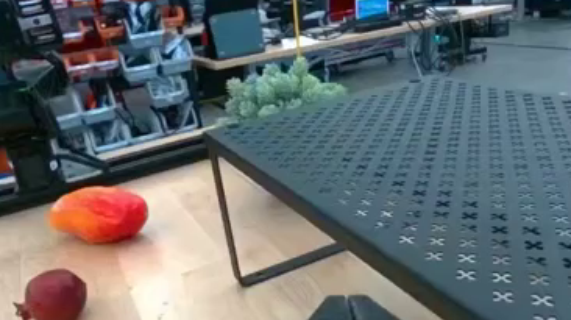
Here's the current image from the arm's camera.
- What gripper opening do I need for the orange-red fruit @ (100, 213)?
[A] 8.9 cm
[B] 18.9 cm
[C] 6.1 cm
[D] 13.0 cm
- C
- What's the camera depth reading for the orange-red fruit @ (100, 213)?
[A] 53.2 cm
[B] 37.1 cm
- A
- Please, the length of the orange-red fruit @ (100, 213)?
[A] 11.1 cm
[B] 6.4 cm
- A
